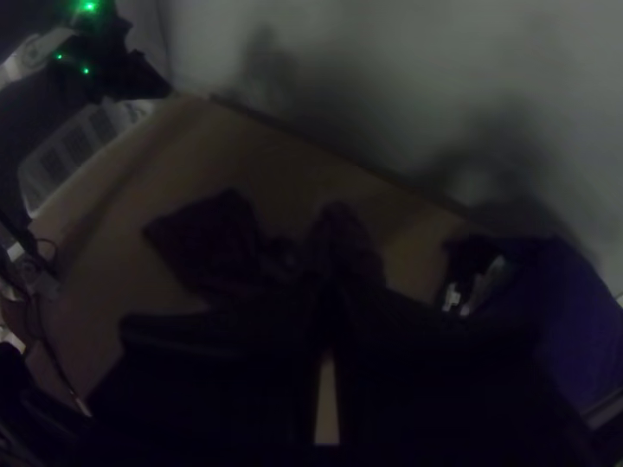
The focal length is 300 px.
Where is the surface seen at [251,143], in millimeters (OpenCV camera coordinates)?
(-150, -217, 697)

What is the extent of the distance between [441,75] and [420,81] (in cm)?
5.2

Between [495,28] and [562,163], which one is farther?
[562,163]

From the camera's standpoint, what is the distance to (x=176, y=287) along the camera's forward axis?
1.621 ft

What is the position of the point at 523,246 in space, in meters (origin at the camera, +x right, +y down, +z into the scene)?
(0.293, 0.026, 0.337)

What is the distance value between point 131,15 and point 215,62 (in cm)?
75.0

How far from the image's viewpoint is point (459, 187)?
65.8 cm

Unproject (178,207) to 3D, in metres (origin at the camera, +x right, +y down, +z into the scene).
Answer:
(-0.286, -0.050, 0.593)

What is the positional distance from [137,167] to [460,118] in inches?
30.77

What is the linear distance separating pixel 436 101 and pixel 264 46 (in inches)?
19.35

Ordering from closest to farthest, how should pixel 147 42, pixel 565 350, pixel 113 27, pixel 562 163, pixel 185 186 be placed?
pixel 565 350 < pixel 113 27 < pixel 562 163 < pixel 185 186 < pixel 147 42

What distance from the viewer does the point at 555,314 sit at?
9.10 inches

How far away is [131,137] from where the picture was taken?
73.6 centimetres

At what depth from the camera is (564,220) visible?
0.51 metres

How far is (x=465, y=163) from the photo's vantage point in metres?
0.60

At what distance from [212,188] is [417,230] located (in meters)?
0.44

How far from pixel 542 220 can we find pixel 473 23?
1.567ft

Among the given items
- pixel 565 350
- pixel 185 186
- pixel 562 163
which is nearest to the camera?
pixel 565 350

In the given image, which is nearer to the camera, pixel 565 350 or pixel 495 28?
pixel 565 350

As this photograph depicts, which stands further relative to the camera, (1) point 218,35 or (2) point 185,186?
(1) point 218,35

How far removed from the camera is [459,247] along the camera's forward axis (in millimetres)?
429

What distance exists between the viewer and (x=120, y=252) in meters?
0.53

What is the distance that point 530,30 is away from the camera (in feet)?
1.00
